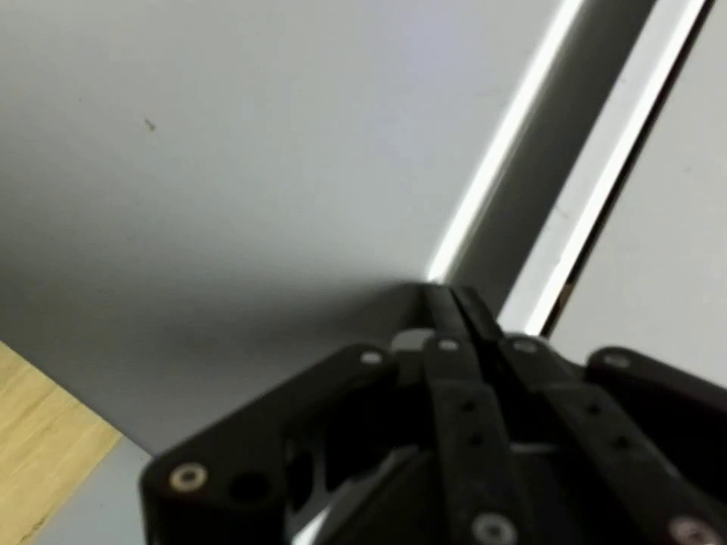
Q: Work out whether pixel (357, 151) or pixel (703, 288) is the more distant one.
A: pixel (703, 288)
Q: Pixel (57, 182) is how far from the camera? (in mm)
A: 204
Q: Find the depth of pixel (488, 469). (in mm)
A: 81
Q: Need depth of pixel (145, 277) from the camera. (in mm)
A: 194
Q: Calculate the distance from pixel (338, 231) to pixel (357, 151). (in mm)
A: 27
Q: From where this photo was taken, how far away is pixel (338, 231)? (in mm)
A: 183
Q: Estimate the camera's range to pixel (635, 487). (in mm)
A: 79
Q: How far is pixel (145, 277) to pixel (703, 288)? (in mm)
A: 258
